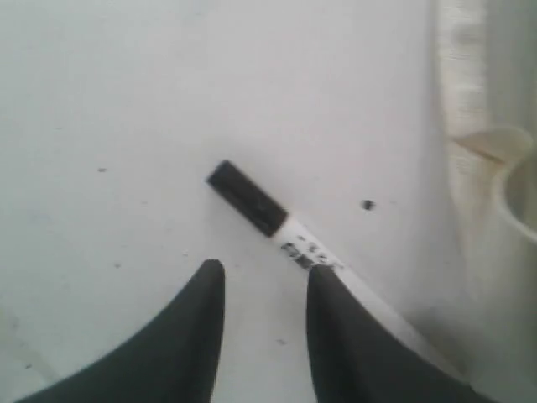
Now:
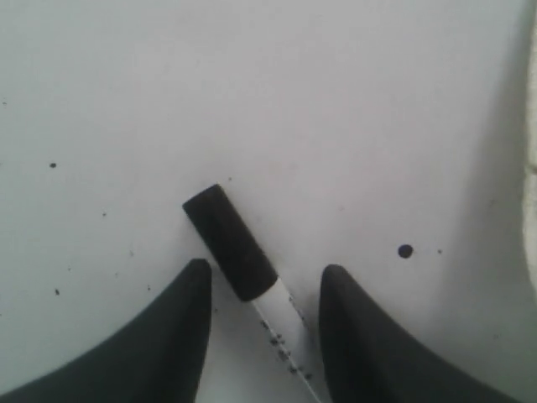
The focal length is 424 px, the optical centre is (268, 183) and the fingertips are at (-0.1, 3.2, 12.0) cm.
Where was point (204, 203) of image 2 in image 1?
[220, 175]
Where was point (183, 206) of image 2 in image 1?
[205, 180]
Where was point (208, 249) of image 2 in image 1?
[231, 207]
